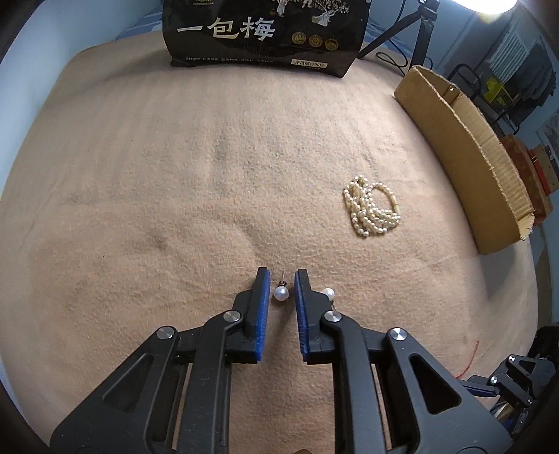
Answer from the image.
Pixel 224,342: less than 10 centimeters from camera?
Answer:
yes
What depth would a depth sensor at the camera report for pixel 377,127? [centimeters]
Answer:
20.1
How far is pixel 144,183 away from pixel 162,238? [centimeters]
Answer:
4.6
Distance of pixel 162,238 from the lens? [centimeters]
Answer:
12.1
What distance separates pixel 144,160 from the camera? [centimeters]
Answer:
13.8
